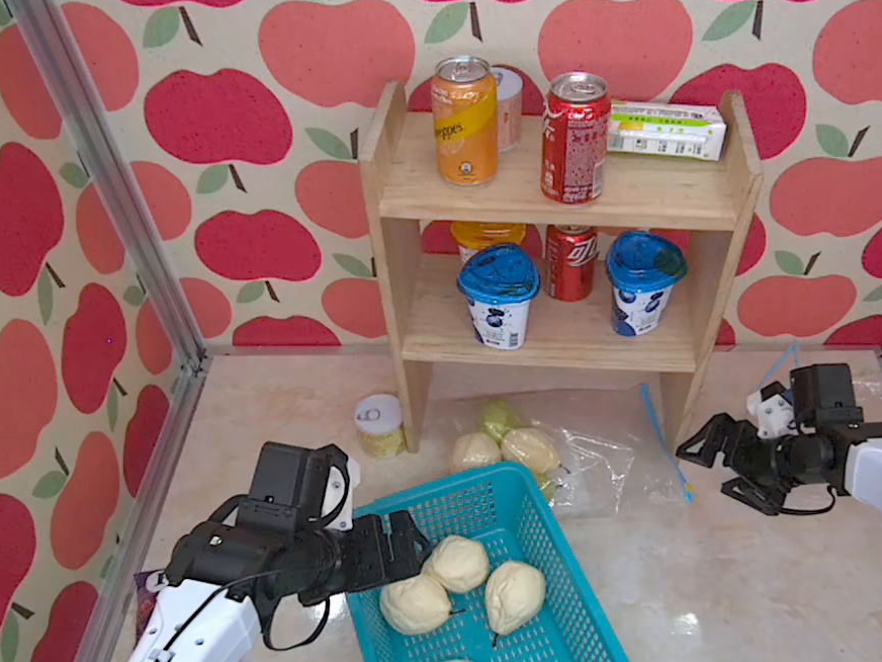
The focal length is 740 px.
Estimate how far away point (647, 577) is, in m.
0.983
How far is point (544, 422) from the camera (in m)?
1.128
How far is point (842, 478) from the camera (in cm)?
70.5
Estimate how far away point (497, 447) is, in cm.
104.5
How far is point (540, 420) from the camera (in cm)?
113.0
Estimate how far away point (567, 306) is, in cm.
98.8
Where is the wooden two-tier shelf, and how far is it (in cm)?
(574, 338), 95.5 cm
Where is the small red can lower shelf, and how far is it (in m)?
(568, 253), 0.922 m
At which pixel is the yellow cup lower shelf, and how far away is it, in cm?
(469, 237), 93.2 cm
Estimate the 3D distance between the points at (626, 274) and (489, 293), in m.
0.164
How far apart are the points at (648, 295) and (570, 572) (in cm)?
34.5
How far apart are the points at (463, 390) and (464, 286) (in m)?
0.330
